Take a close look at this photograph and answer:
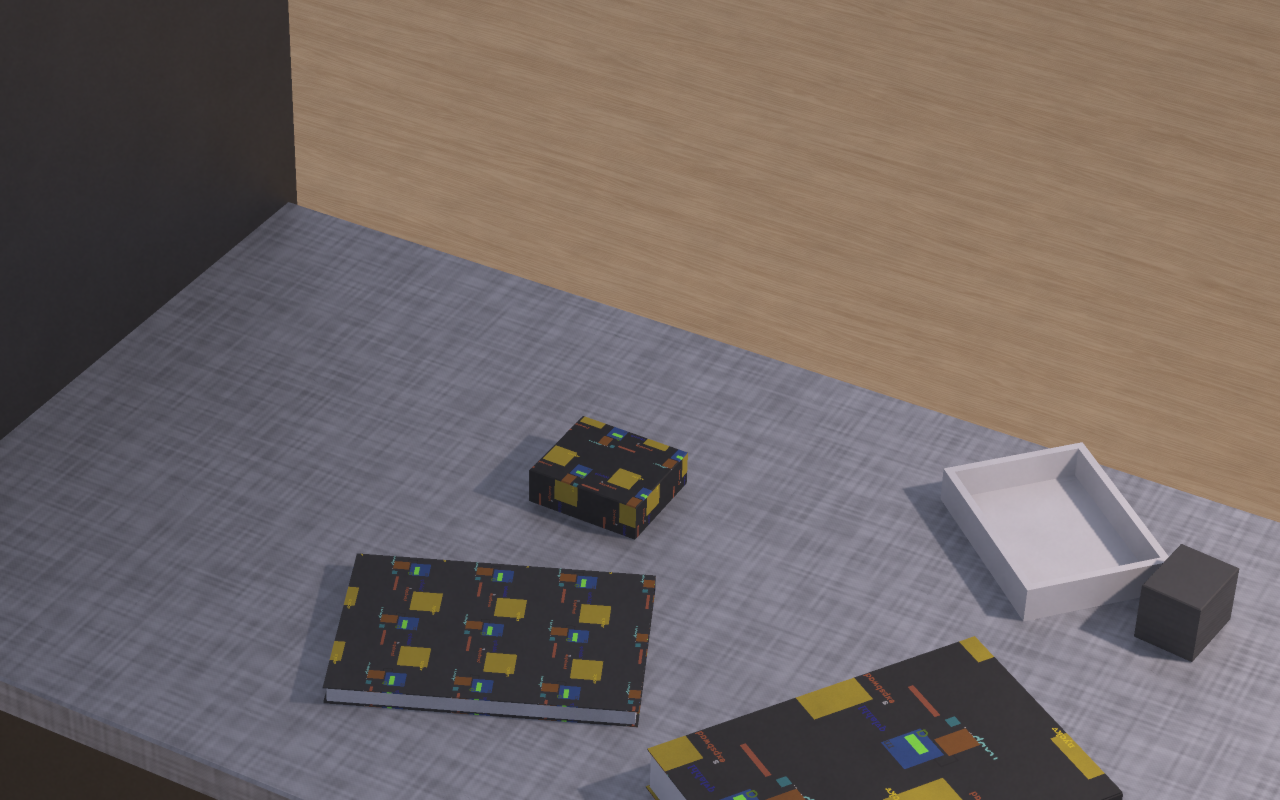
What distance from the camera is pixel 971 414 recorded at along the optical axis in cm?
371.8

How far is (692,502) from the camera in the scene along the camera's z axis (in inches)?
84.09

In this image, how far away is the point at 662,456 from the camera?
2.131 metres

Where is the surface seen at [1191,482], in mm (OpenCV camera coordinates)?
(646, 97, 3619)

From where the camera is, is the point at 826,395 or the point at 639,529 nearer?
the point at 639,529

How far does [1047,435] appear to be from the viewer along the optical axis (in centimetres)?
368.7

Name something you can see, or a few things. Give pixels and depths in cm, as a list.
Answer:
- book [492, 640]: 199.0 cm
- box [608, 477]: 211.0 cm

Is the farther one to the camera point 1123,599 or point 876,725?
point 1123,599

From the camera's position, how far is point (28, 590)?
2.040 m

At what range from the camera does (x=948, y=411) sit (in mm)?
3722

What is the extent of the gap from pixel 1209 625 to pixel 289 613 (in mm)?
602

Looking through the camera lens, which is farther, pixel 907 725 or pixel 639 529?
pixel 639 529

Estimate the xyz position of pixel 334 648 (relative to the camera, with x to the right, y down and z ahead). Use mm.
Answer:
(-196, 159, 1979)

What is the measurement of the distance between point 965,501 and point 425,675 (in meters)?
0.399

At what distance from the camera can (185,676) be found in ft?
6.476

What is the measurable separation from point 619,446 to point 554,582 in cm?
14.0

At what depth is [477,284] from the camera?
7.707ft

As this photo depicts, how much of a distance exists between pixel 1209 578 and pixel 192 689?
26.02 inches
